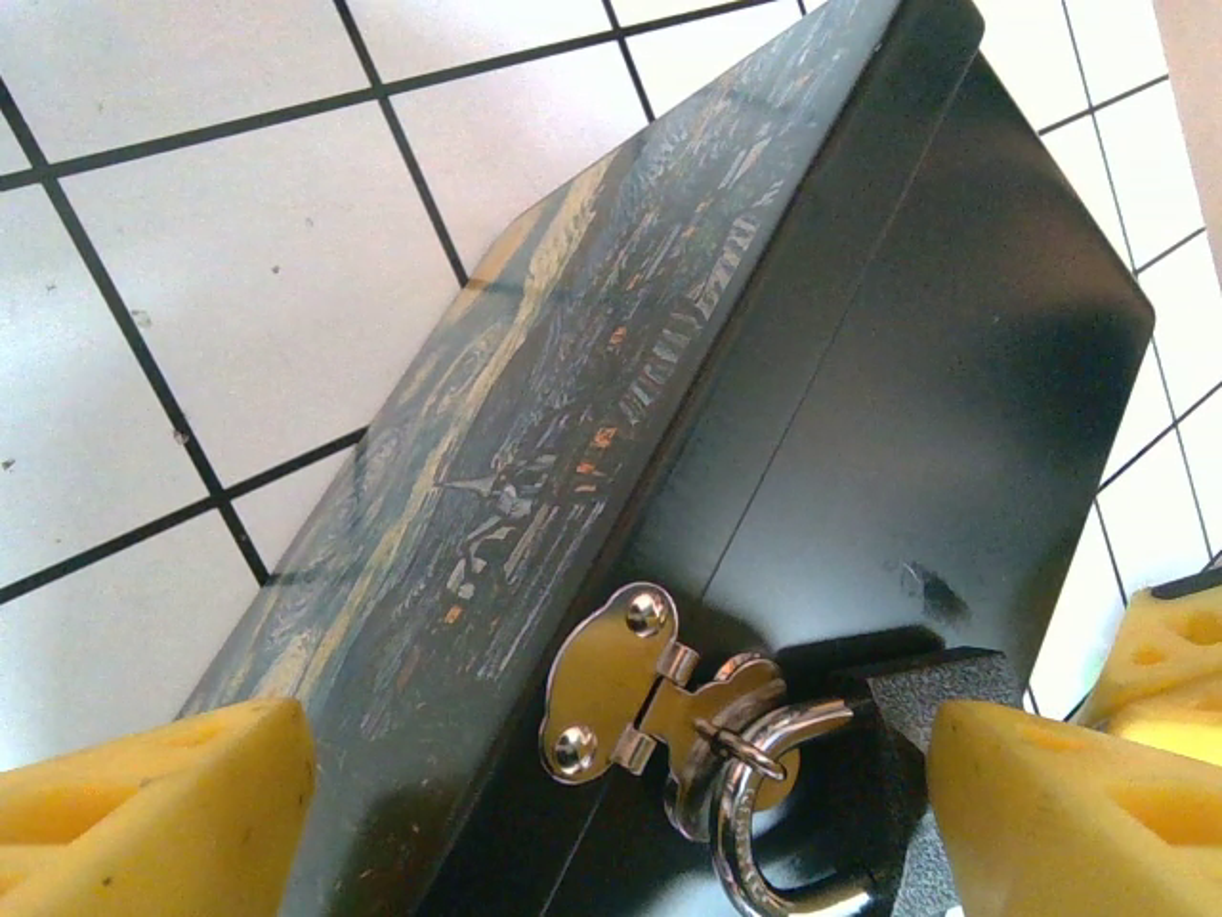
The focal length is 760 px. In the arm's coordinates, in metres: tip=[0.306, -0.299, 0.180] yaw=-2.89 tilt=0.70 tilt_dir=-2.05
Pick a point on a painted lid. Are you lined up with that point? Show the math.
Painted lid: pixel (518, 438)
Spot straight below the gripper: (618, 737)
Offset right in the picture: about 0.001 m
Offset up in the picture: about 0.040 m
Picture right, in the arm's axes = (cos(yaw), sin(yaw)) = (cos(-2.89), sin(-2.89)) = (-0.969, -0.249)
Picture up, in the arm's axes = (-sin(yaw), cos(yaw)) = (0.249, -0.969)
Move = offset right * picture right + offset up * picture up = 0.001 * (-0.969, -0.249) + 0.040 * (0.249, -0.969) = (0.009, -0.039) m
Target = tip + move = (0.306, -0.299) + (0.009, -0.039) = (0.315, -0.338) m
Length of the move = sqrt(0.009^2 + (-0.039)^2) = 0.040 m
Lined up (within 0.02 m)? 0.040 >= 0.02, so no
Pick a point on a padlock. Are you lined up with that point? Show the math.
Padlock: pixel (907, 765)
Spot straight below the gripper: (618, 737)
Offset right in the picture: about 0.035 m
Offset up in the picture: about -0.005 m
Picture right, in the arm's axes = (cos(yaw), sin(yaw)) = (cos(-2.89), sin(-2.89)) = (-0.969, -0.249)
Picture up, in the arm's axes = (-sin(yaw), cos(yaw)) = (0.249, -0.969)
Move = offset right * picture right + offset up * picture up = 0.035 * (-0.969, -0.249) + (-0.005) * (0.249, -0.969) = (-0.035, -0.004) m
Target = tip + move = (0.306, -0.299) + (-0.035, -0.004) = (0.271, -0.303) m
Length of the move = sqrt((-0.035)^2 + (-0.004)^2) = 0.035 m
Lined up (within 0.02 m)? 0.035 >= 0.02, so no
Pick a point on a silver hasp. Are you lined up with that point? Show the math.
Silver hasp: pixel (611, 688)
Spot straight below the gripper: (618, 737)
Offset right in the picture: about -0.006 m
Offset up in the picture: about 0.009 m
Picture right, in the arm's axes = (cos(yaw), sin(yaw)) = (cos(-2.89), sin(-2.89)) = (-0.969, -0.249)
Picture up, in the arm's axes = (-sin(yaw), cos(yaw)) = (0.249, -0.969)
Move = offset right * picture right + offset up * picture up = -0.006 * (-0.969, -0.249) + 0.009 * (0.249, -0.969) = (0.008, -0.007) m
Target = tip + move = (0.306, -0.299) + (0.008, -0.007) = (0.314, -0.306) m
Length of the move = sqrt(0.008^2 + (-0.007)^2) = 0.011 m
Lined up (within 0.02 m)? 0.011 < 0.02, so yes
